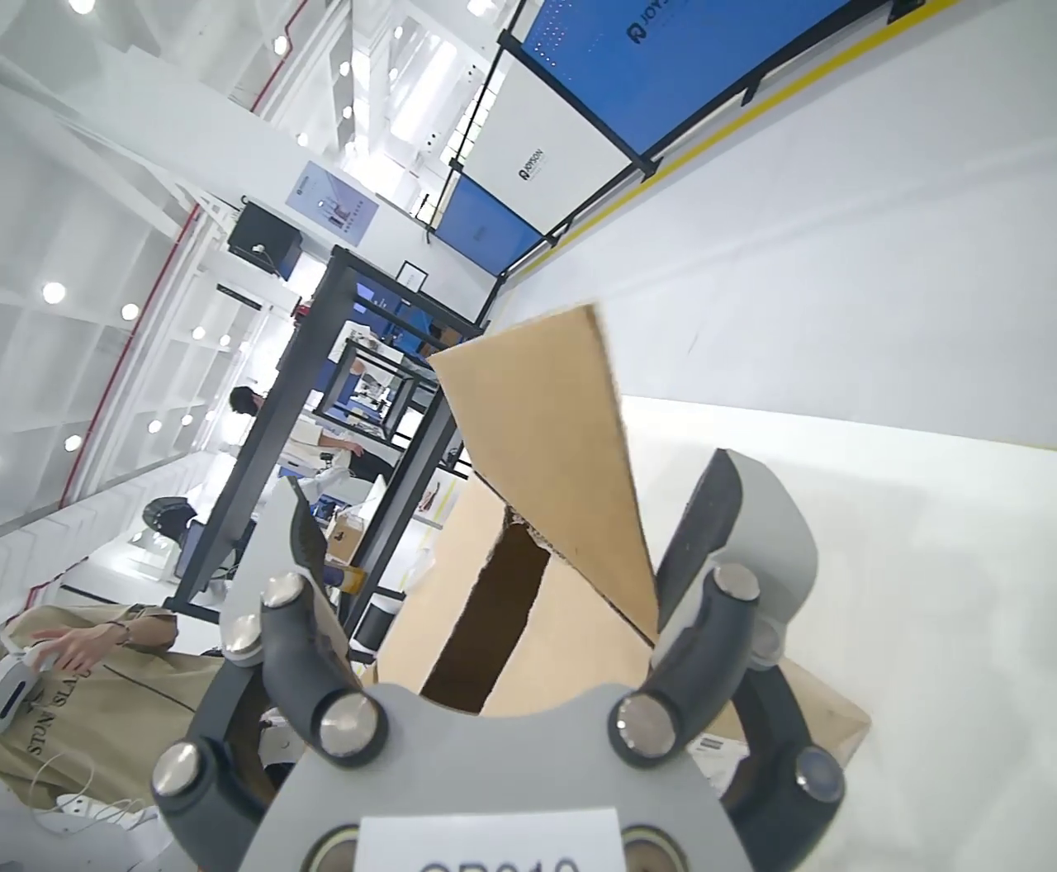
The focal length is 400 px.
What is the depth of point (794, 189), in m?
1.336
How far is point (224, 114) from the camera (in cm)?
280.5
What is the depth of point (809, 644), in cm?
23.0
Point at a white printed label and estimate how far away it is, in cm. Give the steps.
Location: (552, 840)
Edge pixels: (358, 840), (621, 840)
Size in pixels = 621 − 358 = 263 px
Real size ≈ 3.2 cm
Depth = focal length × real size ÷ size in pixels = 400 × 3.2 ÷ 263 = 4.9 cm
